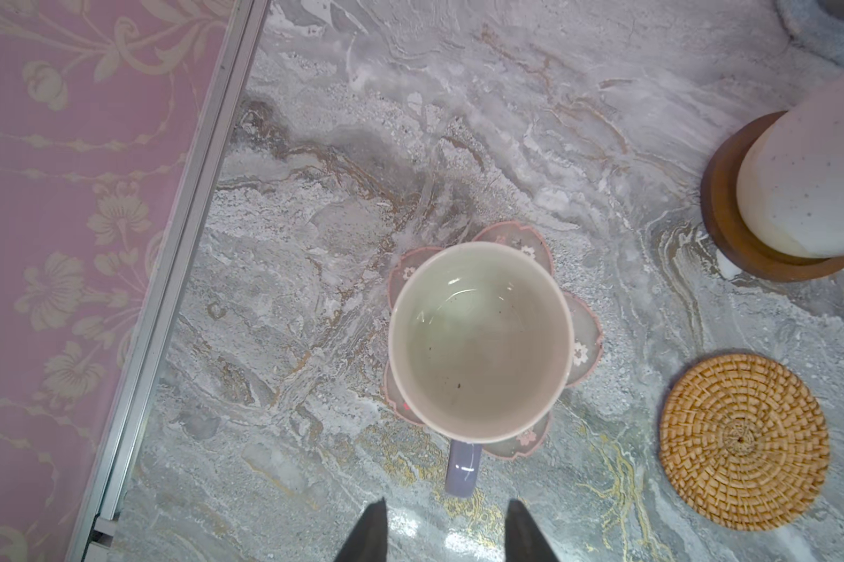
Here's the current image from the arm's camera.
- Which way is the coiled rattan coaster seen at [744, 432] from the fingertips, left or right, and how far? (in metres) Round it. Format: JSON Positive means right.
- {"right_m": 0.20}
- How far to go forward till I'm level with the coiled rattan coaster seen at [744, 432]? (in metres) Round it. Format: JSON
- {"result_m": 0.12}
